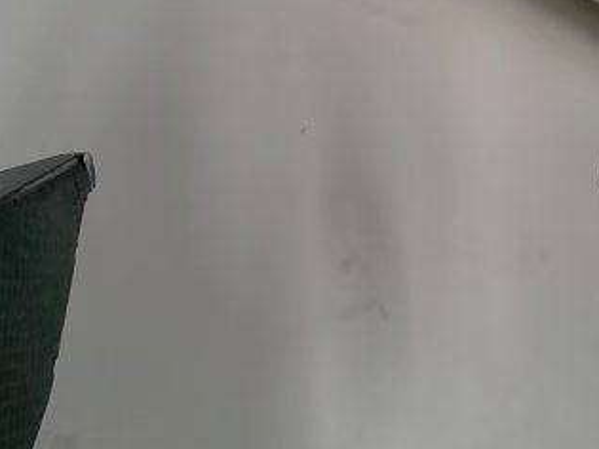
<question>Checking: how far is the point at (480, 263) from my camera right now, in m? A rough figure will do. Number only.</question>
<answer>0.19</answer>
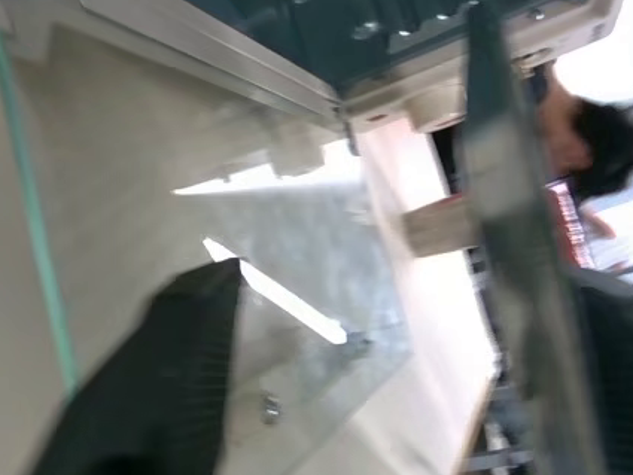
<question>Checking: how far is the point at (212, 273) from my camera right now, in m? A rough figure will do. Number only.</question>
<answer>0.10</answer>
